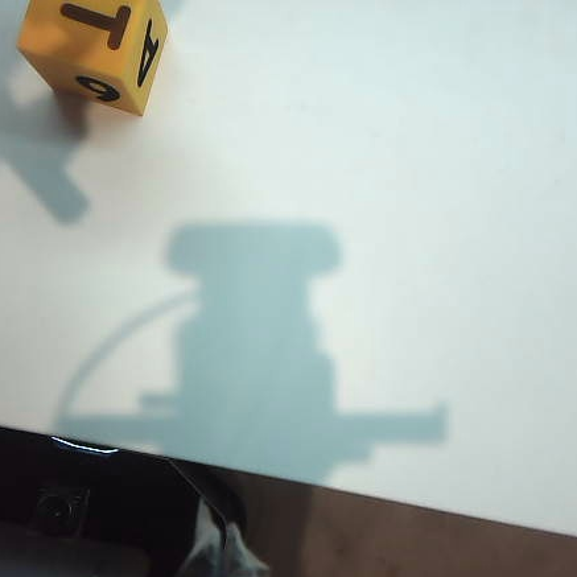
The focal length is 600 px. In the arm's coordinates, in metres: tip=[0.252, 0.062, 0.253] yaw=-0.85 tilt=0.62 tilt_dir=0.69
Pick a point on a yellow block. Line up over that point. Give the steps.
Yellow block: at (94, 49)
Where the gripper would land: (254, 411)
Gap right in the picture ≈ -0.077 m
Gap up in the picture ≈ 0.169 m
Picture right, in the arm's axes = (cos(yaw), sin(yaw)) = (cos(-0.85), sin(-0.85)) = (0.660, -0.751)
Picture up, in the arm's axes = (-sin(yaw), cos(yaw)) = (0.751, 0.660)
Move = gap right × picture right + gap up × picture up = -0.077 × (0.660, -0.751) + 0.169 × (0.751, 0.660) = (0.076, 0.169) m
New position = tip + move = (0.252, 0.062) + (0.076, 0.169) = (0.328, 0.231) m
Length of the move = √(0.076² + 0.169²) = 0.185 m
Already lined up (within 0.02 m)? 0.185 ≥ 0.02, so no
